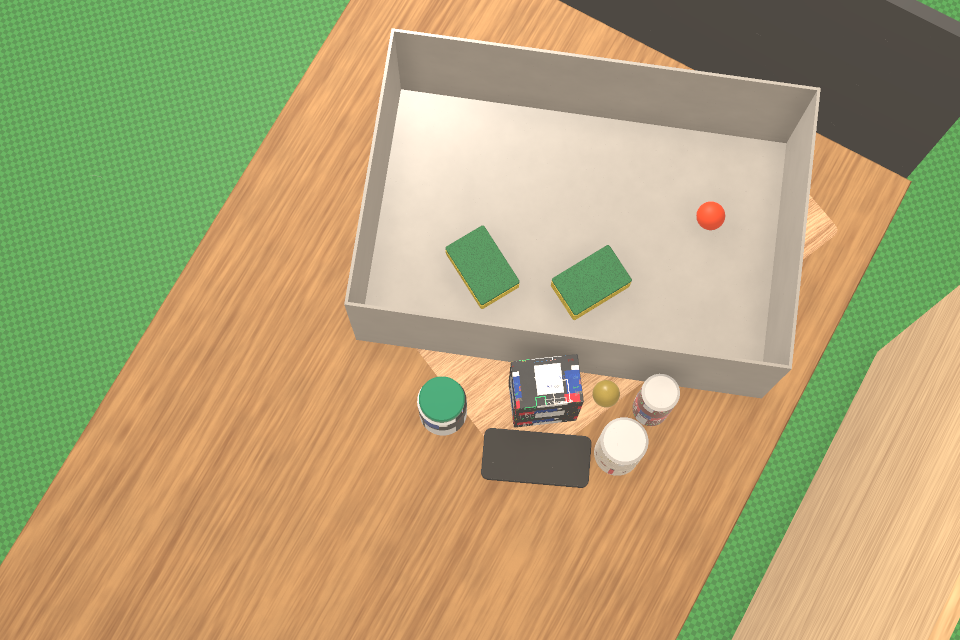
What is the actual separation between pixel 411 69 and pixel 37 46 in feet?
4.43

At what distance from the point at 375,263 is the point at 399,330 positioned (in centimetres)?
16.9

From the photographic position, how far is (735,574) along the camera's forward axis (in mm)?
3078

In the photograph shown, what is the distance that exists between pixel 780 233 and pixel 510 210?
401mm

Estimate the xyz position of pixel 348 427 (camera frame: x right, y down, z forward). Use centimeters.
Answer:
(-19.1, 15.6, 226.0)

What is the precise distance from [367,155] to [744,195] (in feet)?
1.88

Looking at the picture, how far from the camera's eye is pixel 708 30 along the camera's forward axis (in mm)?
2447

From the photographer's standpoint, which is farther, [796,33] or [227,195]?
[227,195]

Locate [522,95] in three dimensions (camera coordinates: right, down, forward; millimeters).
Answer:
(64, -336, 2327)

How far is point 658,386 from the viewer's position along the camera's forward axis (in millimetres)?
2140

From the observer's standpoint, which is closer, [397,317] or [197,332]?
[397,317]

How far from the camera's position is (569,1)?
261.4 cm

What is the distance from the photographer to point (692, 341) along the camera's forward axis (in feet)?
7.51

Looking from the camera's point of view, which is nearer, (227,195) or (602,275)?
(602,275)

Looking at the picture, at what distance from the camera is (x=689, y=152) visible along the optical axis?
2355 mm

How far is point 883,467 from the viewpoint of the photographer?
8.016 feet

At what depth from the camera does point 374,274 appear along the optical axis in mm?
2309

